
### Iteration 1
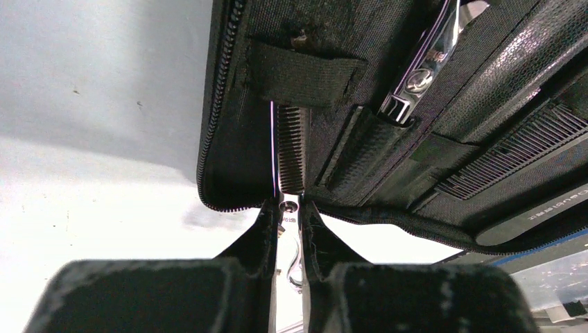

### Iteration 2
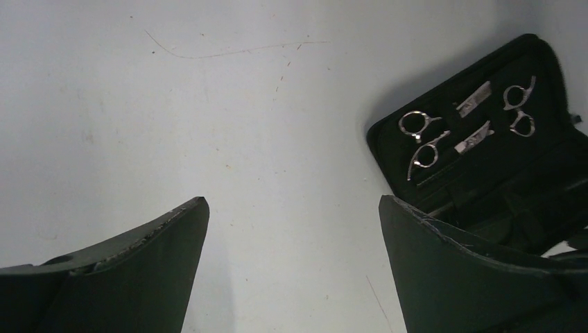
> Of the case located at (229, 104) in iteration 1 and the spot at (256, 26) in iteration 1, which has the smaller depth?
The spot at (256, 26) in iteration 1
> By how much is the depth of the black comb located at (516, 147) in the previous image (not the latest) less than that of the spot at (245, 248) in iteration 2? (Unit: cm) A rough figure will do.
16cm
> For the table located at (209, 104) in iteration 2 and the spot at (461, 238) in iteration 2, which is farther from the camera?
The table located at (209, 104) in iteration 2
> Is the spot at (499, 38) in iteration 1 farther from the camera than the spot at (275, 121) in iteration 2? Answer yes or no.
No
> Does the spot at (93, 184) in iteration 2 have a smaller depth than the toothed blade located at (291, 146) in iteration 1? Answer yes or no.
No
